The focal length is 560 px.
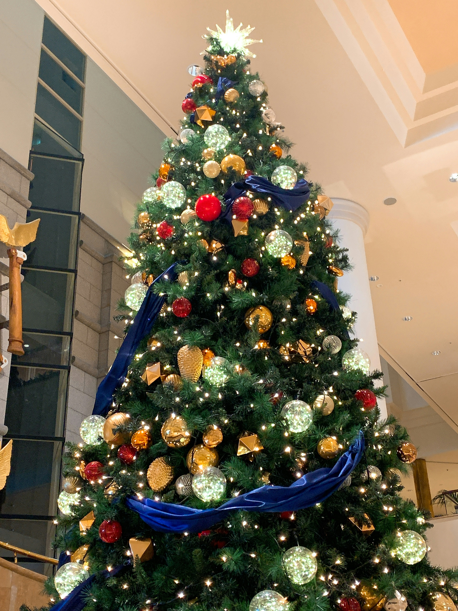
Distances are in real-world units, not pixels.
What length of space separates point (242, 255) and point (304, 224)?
1.33 feet

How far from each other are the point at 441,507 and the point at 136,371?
14810mm

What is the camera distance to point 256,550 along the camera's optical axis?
5.88ft

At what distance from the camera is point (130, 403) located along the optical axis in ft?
7.58

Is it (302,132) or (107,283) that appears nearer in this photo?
(302,132)

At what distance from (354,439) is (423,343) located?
326 inches

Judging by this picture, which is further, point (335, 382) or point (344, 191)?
point (344, 191)

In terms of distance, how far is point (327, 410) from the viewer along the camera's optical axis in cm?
212

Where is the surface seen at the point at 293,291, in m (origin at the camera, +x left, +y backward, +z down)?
(-0.28, -2.39, -0.06)

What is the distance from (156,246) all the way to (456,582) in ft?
6.11

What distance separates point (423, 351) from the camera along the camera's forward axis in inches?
395

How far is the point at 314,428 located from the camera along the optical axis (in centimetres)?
201

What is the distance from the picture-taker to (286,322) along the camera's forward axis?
2.32 meters

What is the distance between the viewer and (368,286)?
5863 mm

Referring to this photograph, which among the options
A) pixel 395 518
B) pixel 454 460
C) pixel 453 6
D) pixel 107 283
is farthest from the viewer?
pixel 454 460

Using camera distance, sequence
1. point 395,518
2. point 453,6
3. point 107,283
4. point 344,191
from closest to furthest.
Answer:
point 395,518, point 453,6, point 344,191, point 107,283

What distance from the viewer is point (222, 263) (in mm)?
2418

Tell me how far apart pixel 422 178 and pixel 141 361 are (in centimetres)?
446

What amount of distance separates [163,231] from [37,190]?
5.06 metres

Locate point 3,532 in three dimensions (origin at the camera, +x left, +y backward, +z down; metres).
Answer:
(2.15, -5.37, 2.17)

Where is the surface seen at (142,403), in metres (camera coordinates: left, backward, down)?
(0.35, -2.31, 0.40)

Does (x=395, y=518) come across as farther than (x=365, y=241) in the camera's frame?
No

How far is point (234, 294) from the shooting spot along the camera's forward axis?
7.30 feet
